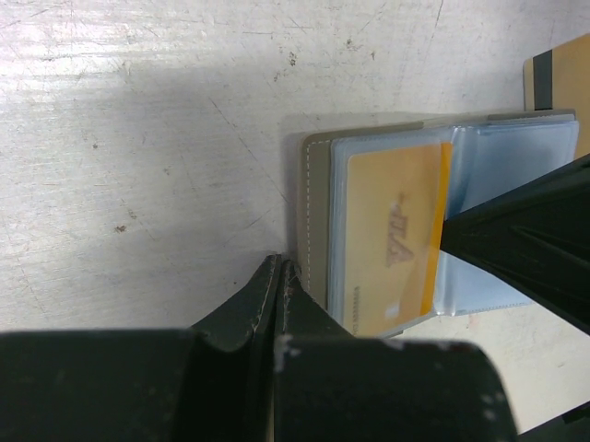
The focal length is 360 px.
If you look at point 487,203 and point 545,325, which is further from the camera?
point 545,325

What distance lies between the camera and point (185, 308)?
0.143m

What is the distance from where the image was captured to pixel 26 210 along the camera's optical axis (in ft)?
0.371

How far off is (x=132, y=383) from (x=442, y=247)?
160 millimetres

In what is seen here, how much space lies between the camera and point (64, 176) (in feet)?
0.375

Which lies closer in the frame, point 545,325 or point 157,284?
point 157,284

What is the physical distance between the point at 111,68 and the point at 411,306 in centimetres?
15.4

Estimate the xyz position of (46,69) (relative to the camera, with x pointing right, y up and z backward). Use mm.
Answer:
(-72, 45, -104)

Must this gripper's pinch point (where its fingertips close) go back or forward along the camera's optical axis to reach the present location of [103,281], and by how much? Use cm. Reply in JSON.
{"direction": "back", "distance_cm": 2.1}

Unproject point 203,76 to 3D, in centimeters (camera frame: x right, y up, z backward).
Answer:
(-3.0, 5.0, -12.0)

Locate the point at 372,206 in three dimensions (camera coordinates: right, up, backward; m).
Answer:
(0.032, 0.007, -0.144)

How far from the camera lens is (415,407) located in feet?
0.096

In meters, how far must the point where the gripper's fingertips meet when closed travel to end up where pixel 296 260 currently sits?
0.009

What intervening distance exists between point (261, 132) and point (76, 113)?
0.195ft

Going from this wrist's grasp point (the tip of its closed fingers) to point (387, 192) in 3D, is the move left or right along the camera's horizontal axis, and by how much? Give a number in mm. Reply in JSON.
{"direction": "right", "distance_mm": 43}

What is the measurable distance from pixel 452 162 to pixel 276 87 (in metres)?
0.082

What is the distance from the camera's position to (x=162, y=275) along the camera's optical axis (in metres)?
0.136

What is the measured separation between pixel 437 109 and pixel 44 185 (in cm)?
15.4

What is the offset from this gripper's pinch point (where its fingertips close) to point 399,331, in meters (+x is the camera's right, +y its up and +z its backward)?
(0.056, -0.034, -0.024)

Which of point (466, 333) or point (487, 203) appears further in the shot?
point (466, 333)

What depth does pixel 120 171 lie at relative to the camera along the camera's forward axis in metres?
0.120

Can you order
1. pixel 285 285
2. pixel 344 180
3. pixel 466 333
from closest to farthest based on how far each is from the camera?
pixel 285 285
pixel 344 180
pixel 466 333

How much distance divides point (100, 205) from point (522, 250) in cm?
15.8

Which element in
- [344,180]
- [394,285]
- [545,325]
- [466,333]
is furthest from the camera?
[545,325]

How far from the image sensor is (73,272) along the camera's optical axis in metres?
0.124

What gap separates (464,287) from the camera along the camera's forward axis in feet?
0.578

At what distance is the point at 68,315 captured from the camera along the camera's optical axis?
12.7cm
